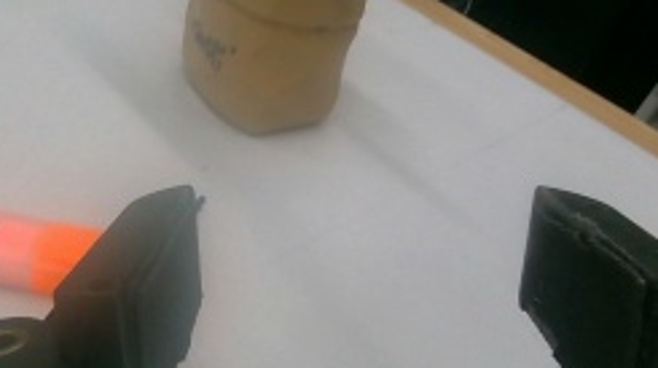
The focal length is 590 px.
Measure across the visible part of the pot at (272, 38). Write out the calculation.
Actual size: about 7.7 cm
Opposite edges: (188, 2), (350, 43)
Size in the image = sqrt((350 - 188)^2 + (43 - 2)^2) = 167 px
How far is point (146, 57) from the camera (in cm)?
30.8
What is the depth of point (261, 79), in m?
0.259
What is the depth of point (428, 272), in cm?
24.0
